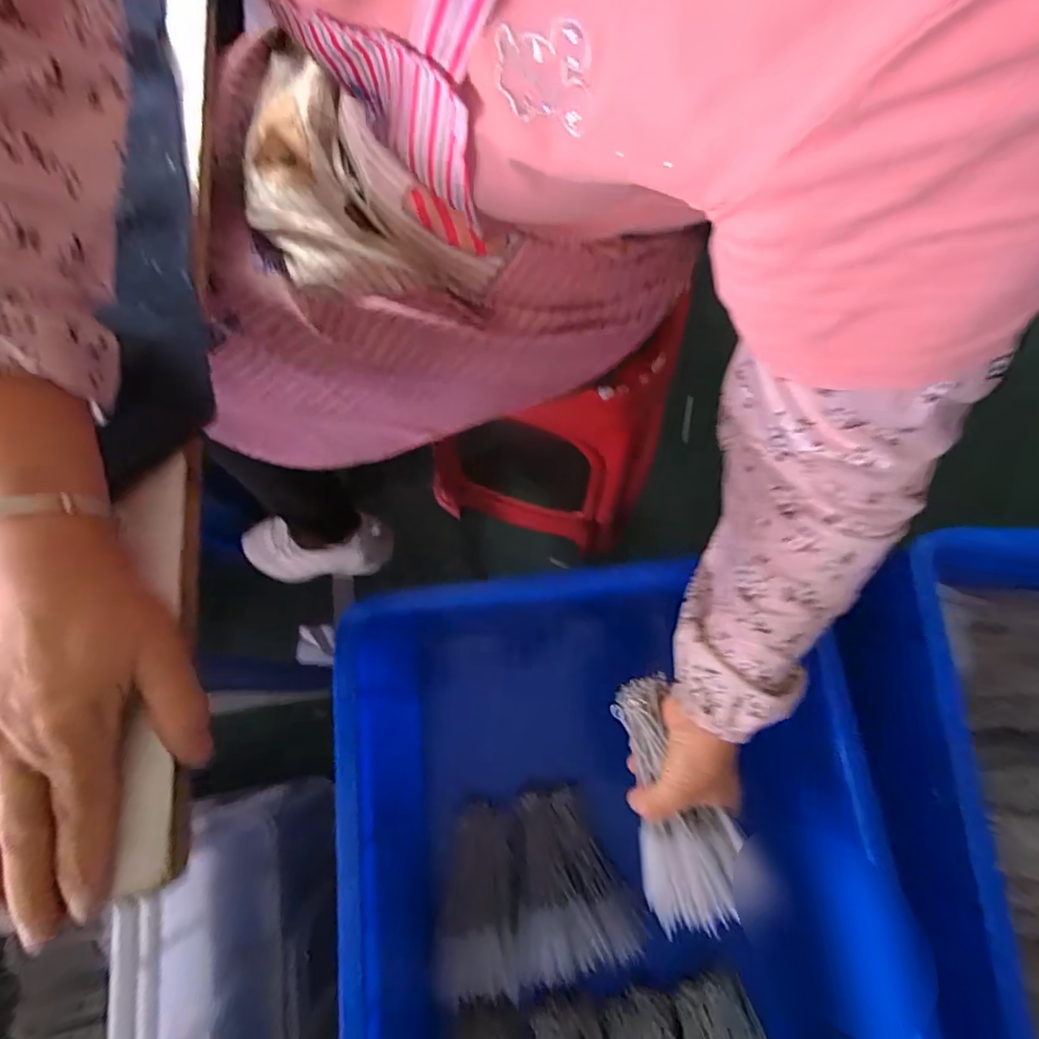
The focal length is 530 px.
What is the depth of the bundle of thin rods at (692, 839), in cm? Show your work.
Edges: (662, 677), (707, 934)
Physical size ≈ 20.4 cm
Apparent size = √((707 − 662)² + (934 − 677)²) = 261 px
Distance from the camera = focal length × physical size / apparent size = 530 × 20.4 / 261 = 41.4 cm
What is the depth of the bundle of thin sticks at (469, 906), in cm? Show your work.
Edges: (472, 802), (475, 1002)
Physical size ≈ 21.9 cm
Apparent size = √((475 − 472)² + (1002 − 802)²) = 200 px
Distance from the camera = focal length × physical size / apparent size = 530 × 21.9 / 200 = 58.0 cm
